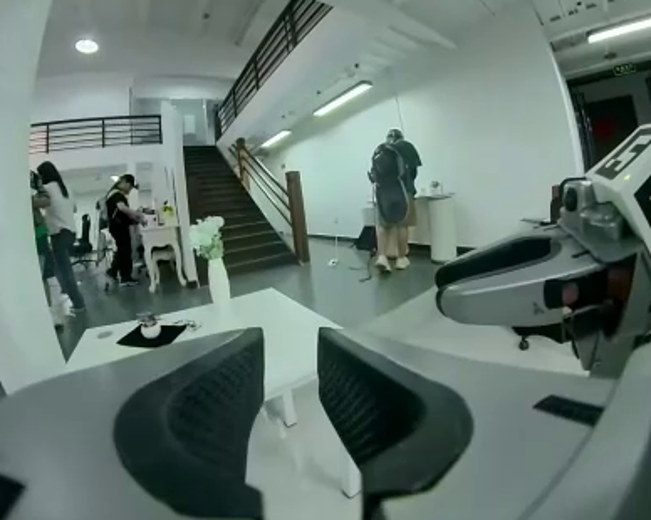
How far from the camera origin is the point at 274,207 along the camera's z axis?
3868mm

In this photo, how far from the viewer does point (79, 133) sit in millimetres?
3732

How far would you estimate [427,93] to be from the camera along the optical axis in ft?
8.657

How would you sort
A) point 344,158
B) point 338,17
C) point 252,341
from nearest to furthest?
point 252,341
point 338,17
point 344,158

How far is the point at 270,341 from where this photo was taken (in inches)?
29.20

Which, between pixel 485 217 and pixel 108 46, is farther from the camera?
pixel 108 46

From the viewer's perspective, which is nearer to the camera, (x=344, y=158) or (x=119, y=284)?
(x=119, y=284)

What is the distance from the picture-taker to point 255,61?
3360mm

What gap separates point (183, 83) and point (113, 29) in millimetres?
2373

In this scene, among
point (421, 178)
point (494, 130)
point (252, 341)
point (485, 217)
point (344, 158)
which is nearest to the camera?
point (252, 341)

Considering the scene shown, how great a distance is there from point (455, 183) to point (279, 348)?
286.2 centimetres

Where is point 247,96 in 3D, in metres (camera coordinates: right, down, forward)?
(-1.378, -2.958, 3.823)

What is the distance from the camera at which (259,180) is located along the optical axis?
417.9 cm

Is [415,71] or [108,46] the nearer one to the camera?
[415,71]

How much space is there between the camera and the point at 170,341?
719mm

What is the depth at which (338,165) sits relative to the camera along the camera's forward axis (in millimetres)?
4154

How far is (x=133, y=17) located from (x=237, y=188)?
4.447 metres

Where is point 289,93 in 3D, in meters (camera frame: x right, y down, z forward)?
(-0.450, -2.286, 2.967)

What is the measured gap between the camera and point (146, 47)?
3719mm

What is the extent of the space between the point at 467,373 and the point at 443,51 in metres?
3.550

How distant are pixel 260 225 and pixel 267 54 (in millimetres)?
2809

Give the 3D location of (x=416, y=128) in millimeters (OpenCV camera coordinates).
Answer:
(1224, -1628, 2915)

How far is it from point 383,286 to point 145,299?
2513mm
